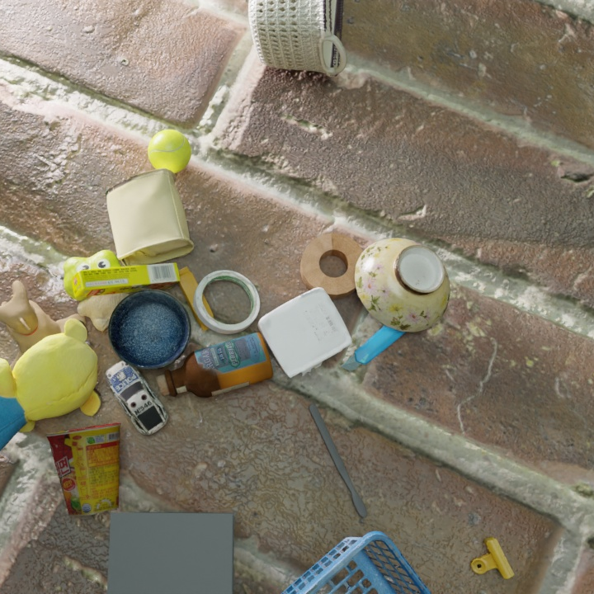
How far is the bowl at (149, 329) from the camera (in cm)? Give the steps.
Edges: (107, 329), (190, 329)
True size ≈ 11.7 cm
Apparent size = 190 − 107 = 83 px
Focal length ≈ 760 px
Depth = focal length × true size ÷ apparent size = 760 × 11.7 ÷ 83 = 107.1 cm
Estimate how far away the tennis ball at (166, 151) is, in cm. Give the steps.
Edges: (173, 129), (173, 173)
True size ≈ 6.7 cm
Apparent size = 173 − 129 = 44 px
Depth = focal length × true size ÷ apparent size = 760 × 6.7 ÷ 44 = 115.7 cm
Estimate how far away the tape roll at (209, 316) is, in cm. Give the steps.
Edges: (192, 302), (260, 302)
True size ≈ 9.7 cm
Apparent size = 260 − 192 = 68 px
Depth = focal length × true size ÷ apparent size = 760 × 9.7 ÷ 68 = 108.4 cm
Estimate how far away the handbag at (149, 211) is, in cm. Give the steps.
Edges: (138, 174), (161, 262)
True size ≈ 13.3 cm
Apparent size = √((161 − 138)² + (262 − 174)²) = 91 px
Depth = focal length × true size ÷ apparent size = 760 × 13.3 ÷ 91 = 111.1 cm
